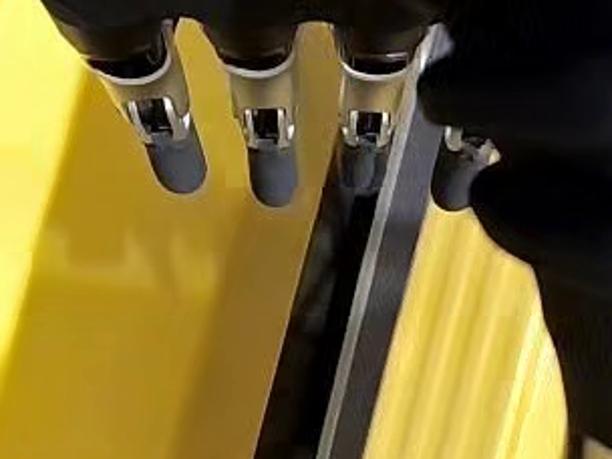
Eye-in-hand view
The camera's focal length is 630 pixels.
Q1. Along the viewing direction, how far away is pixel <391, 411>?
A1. Roughly 18.4 cm from the viewpoint.

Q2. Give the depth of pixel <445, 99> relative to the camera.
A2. About 6.6 cm.

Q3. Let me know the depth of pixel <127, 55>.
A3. About 12.2 cm.

